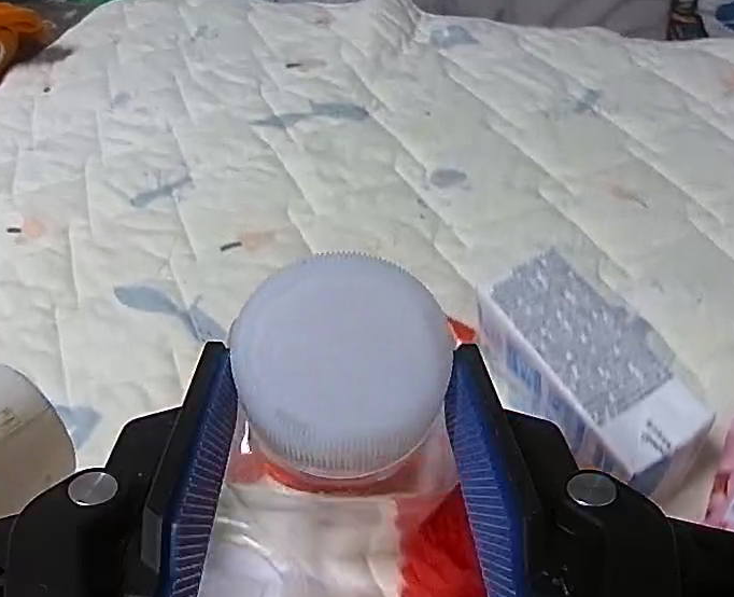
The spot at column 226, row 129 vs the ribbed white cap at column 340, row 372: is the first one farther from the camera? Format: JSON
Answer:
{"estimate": true}
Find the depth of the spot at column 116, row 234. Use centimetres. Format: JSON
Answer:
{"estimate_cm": 42.4}
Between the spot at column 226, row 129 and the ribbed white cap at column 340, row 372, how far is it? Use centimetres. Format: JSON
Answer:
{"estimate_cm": 41.2}
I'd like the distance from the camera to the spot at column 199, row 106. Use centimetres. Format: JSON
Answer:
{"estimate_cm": 51.7}
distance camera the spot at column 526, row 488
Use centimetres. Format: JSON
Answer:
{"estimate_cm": 8.5}
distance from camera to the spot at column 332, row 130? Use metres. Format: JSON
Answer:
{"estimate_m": 0.470}
